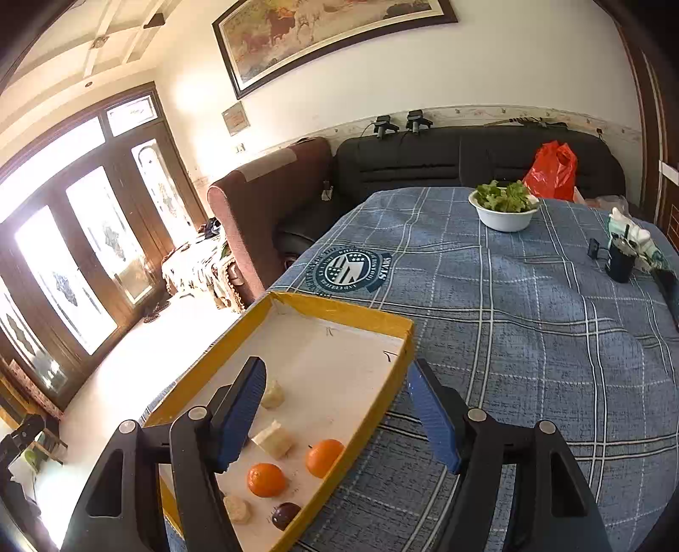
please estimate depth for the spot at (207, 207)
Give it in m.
Close to 3.004 metres.
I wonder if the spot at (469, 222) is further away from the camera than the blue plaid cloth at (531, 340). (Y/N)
Y.
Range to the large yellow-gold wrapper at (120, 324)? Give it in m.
This image doesn't seem to have a large yellow-gold wrapper in it.
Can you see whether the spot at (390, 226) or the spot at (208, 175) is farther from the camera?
The spot at (208, 175) is further away.
